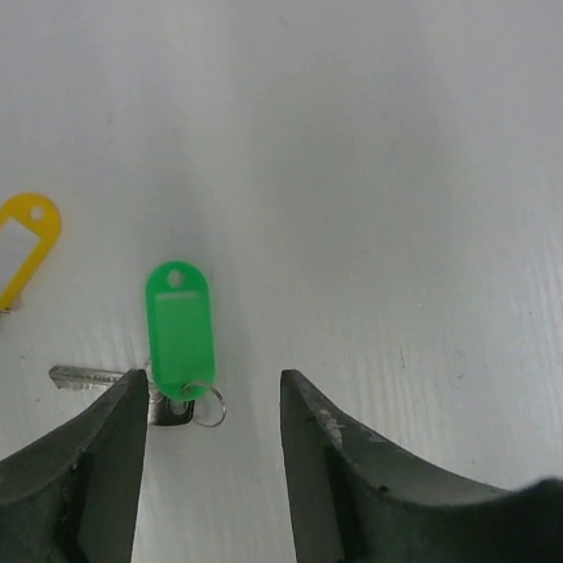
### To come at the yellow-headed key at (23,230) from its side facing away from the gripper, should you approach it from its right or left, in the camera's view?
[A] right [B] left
B

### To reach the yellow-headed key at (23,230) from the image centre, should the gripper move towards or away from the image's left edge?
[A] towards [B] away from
A

